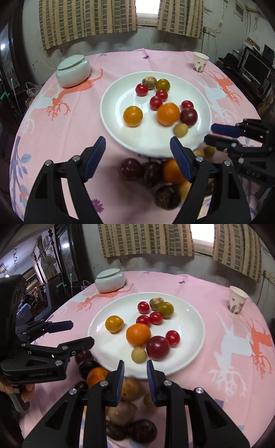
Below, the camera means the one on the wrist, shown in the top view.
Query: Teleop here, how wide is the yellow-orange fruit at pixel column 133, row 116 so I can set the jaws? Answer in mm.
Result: 37 millimeters.
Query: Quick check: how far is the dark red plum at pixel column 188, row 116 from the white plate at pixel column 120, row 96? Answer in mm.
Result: 169 millimeters.
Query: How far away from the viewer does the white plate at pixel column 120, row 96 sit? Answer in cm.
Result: 26.6 centimeters.
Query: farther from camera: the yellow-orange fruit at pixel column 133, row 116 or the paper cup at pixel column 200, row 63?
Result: The paper cup.
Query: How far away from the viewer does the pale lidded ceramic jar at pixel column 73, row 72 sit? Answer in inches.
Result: 11.1 inches.
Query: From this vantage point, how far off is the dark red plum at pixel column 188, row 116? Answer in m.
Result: 0.188 meters.
